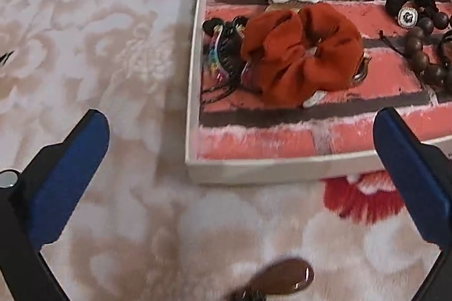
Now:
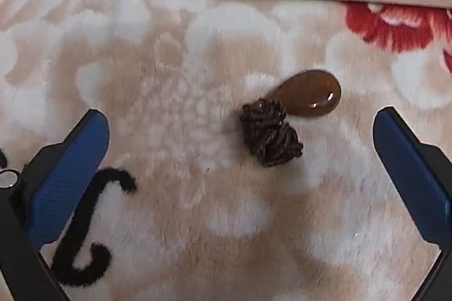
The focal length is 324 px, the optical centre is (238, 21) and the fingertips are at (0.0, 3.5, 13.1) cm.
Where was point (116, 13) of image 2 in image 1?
[115, 208]
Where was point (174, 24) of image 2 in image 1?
[167, 218]
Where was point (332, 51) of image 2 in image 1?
[309, 234]
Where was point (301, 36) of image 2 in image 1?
[281, 223]
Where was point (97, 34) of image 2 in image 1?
[101, 227]
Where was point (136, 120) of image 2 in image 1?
out of view
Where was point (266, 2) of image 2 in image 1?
[250, 190]
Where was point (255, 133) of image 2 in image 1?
out of view
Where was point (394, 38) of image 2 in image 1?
[370, 208]
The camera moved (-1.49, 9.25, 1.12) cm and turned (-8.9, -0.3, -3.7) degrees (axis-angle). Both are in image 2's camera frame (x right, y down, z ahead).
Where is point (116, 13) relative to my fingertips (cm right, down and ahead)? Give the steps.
Match in image 1: (115, 208)
Lens distortion: too large to triangulate
Depth ~ 18.2 cm
Right of the camera ~ -7.3 cm
Down from the camera ~ -0.5 cm
Offset = (right, down, depth) - fingertips = (-7.3, -0.5, 18.2) - (0.0, 3.5, 13.1) = (-7.3, -4.0, 5.1) cm
Would the fingertips close on that exact spot? no
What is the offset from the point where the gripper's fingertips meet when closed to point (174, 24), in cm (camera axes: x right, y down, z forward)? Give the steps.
Match in image 1: (167, 218)
Lens distortion: too large to triangulate
Depth ~ 18.1 cm
Right of the camera = (x - centre x) * depth / focal length = (174 - 238) * 18.1 / 324 = -3.6 cm
Down from the camera = (y - centre y) * depth / focal length = (24 - 21) * 18.1 / 324 = 0.2 cm
Offset = (right, down, depth) - fingertips = (-3.6, 0.2, 18.1) - (0.0, 3.5, 13.1) = (-3.6, -3.3, 5.0) cm
Would the fingertips close on that exact spot? no
